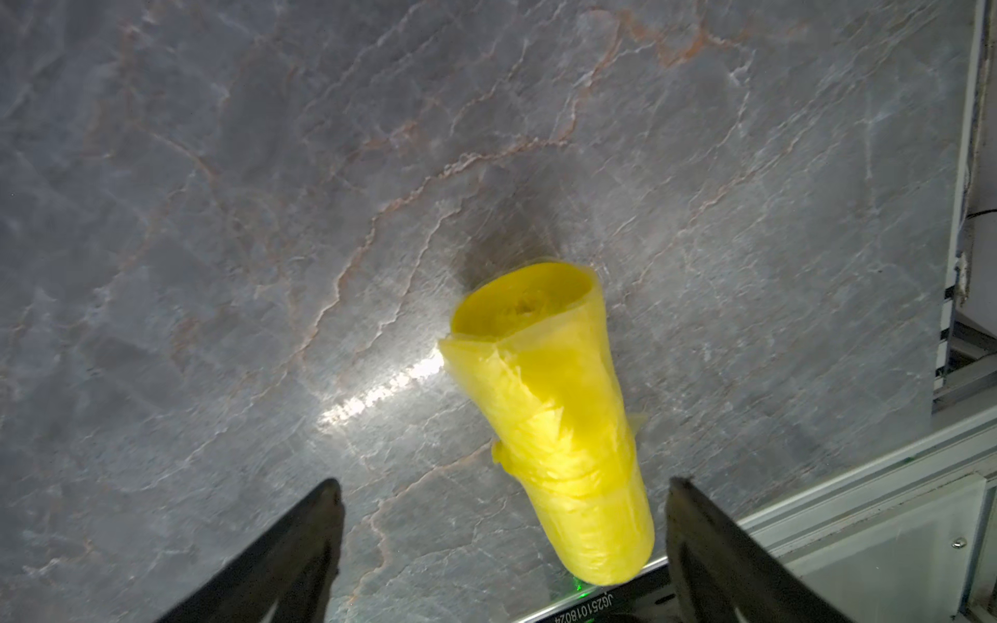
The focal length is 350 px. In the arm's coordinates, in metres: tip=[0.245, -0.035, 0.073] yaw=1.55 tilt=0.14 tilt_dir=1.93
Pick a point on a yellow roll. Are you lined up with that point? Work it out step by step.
Yellow roll: at (524, 349)
Going straight down, the gripper lands at: (493, 438)
Gap right in the picture ≈ 0.007 m
Gap up in the picture ≈ 0.037 m
Picture right, in the arm's axes = (cos(yaw), sin(yaw)) = (cos(1.55), sin(1.55)) = (0.021, 1.000)
Picture up, in the arm's axes = (-sin(yaw), cos(yaw)) = (-1.000, 0.021)
Move = gap right · picture right + gap up · picture up = 0.007 · (0.021, 1.000) + 0.037 · (-1.000, 0.021) = (-0.037, 0.008) m
New position = tip + move = (0.245, -0.035) + (-0.037, 0.008) = (0.208, -0.027) m
Length of the move = √((-0.037)² + 0.008²) = 0.038 m
Lined up (within 0.02 m)? 0.038 ≥ 0.02, so no
